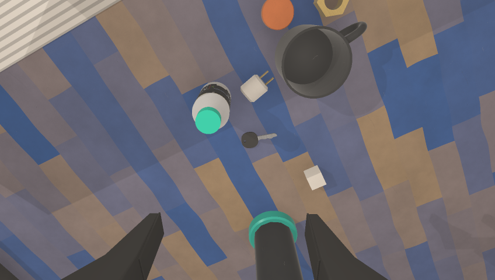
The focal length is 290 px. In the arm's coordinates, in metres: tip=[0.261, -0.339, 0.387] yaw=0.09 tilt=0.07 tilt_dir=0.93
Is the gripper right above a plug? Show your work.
Plug: at (254, 87)
Spot straight below the gripper: (237, 84)
Error right in the image ≈ 0.025 m
Error up in the image ≈ -0.001 m
Image right, in the arm's axes = (cos(yaw), sin(yaw)) = (cos(0.09), sin(0.09)) = (0.996, 0.090)
Image up, in the arm's axes = (-sin(yaw), cos(yaw)) = (-0.090, 0.996)
Move = error right × image right + error up × image up = 0.025 × (0.996, 0.090) + (-0.001) × (-0.090, 0.996) = (0.025, 0.001) m
Goal = tip + move = (0.261, -0.339) + (0.025, 0.001) = (0.286, -0.338) m
Length of the move = √(0.025² + 0.001²) = 0.025 m
Lined up (within 0.02 m)? 0.025 ≥ 0.02, so no
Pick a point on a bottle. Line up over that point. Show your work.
Bottle: at (212, 107)
Spot straight below the gripper: (237, 84)
Error right in the image ≈ -0.030 m
Error up in the image ≈ -0.006 m
Image right, in the arm's axes = (cos(yaw), sin(yaw)) = (cos(0.09), sin(0.09)) = (0.996, 0.090)
Image up, in the arm's axes = (-sin(yaw), cos(yaw)) = (-0.090, 0.996)
Move = error right × image right + error up × image up = -0.030 × (0.996, 0.090) + (-0.006) × (-0.090, 0.996) = (-0.029, -0.009) m
Goal = tip + move = (0.261, -0.339) + (-0.029, -0.009) = (0.232, -0.348) m
Length of the move = √((-0.029)² + (-0.009)²) = 0.030 m
Already lined up (within 0.02 m)? 0.030 ≥ 0.02, so no
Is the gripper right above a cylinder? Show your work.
Cylinder: at (277, 13)
Spot straight below the gripper: (237, 84)
Error right in the image ≈ 0.055 m
Error up in the image ≈ 0.097 m
Image right, in the arm's axes = (cos(yaw), sin(yaw)) = (cos(0.09), sin(0.09)) = (0.996, 0.090)
Image up, in the arm's axes = (-sin(yaw), cos(yaw)) = (-0.090, 0.996)
Move = error right × image right + error up × image up = 0.055 × (0.996, 0.090) + 0.097 × (-0.090, 0.996) = (0.046, 0.102) m
Goal = tip + move = (0.261, -0.339) + (0.046, 0.102) = (0.307, -0.237) m
Length of the move = √(0.046² + 0.102²) = 0.112 m
Lined up (within 0.02 m)? 0.112 ≥ 0.02, so no
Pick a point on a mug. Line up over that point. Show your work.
Mug: at (316, 57)
Spot straight below the gripper: (237, 84)
Error right in the image ≈ 0.117 m
Error up in the image ≈ 0.038 m
Image right, in the arm's axes = (cos(yaw), sin(yaw)) = (cos(0.09), sin(0.09)) = (0.996, 0.090)
Image up, in the arm's axes = (-sin(yaw), cos(yaw)) = (-0.090, 0.996)
Move = error right × image right + error up × image up = 0.117 × (0.996, 0.090) + 0.038 × (-0.090, 0.996) = (0.113, 0.048) m
Goal = tip + move = (0.261, -0.339) + (0.113, 0.048) = (0.374, -0.291) m
Length of the move = √(0.113² + 0.048²) = 0.123 m
Already lined up (within 0.02 m)? 0.123 ≥ 0.02, so no
